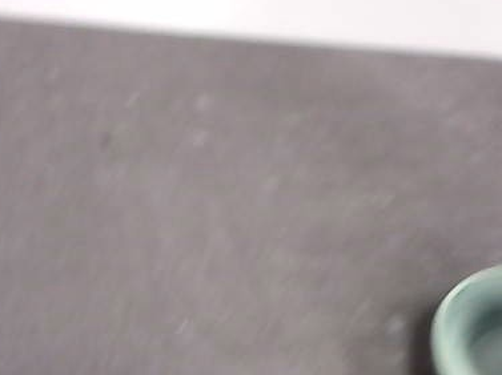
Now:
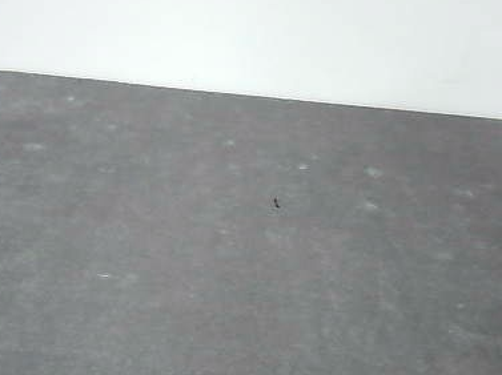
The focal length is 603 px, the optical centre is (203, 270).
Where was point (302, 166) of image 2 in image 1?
[131, 100]
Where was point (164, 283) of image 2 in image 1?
out of view
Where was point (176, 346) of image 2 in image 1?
[3, 301]
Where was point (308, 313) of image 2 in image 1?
[140, 252]
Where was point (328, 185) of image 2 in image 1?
[157, 118]
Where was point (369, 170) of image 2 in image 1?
[197, 102]
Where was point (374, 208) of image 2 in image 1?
[203, 140]
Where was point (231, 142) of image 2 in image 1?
[54, 76]
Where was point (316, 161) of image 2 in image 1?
[144, 93]
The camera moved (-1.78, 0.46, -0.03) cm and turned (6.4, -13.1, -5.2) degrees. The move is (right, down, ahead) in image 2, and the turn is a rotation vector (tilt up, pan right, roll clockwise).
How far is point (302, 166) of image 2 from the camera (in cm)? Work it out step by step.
In image 1: (131, 100)
Lens distortion: small
With the camera's turn undone = (131, 100) rotated by (-6.4, 13.1, 5.2) degrees = (282, 171)
Disparity in x = 282 - 302 = -20 px
Pixels from centre = 282 - 203 = 79 px
Depth = (focal length * move right - pixels from centre * move ahead) / disparity = (603 * (-1.78) - 79 * (-0.03)) / (-20) = (-1073.34 - (-2.37)) / (-20) = -1070.97 / (-20) = 53.5 cm
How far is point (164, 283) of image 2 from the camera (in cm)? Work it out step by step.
In image 1: out of view, so can't triangulate
Depth by eye ≈ 37.0 cm
